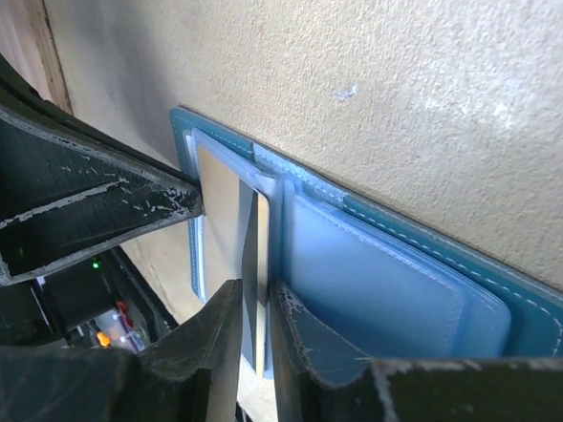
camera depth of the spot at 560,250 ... 76 mm
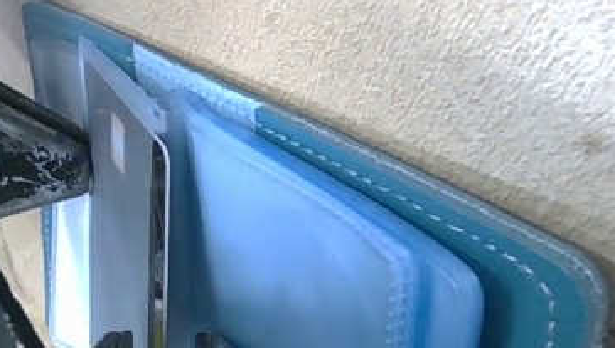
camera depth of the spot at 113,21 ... 154 mm
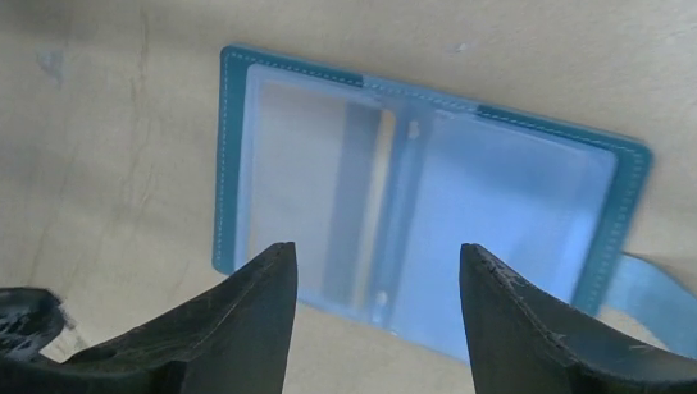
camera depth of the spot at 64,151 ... 276 mm
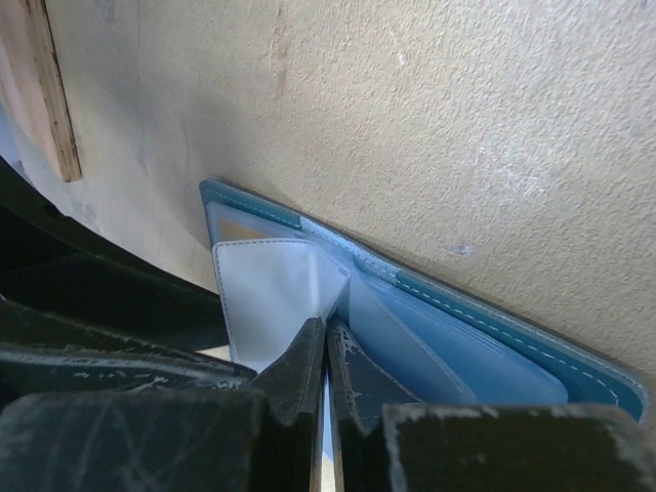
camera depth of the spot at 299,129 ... 132 mm
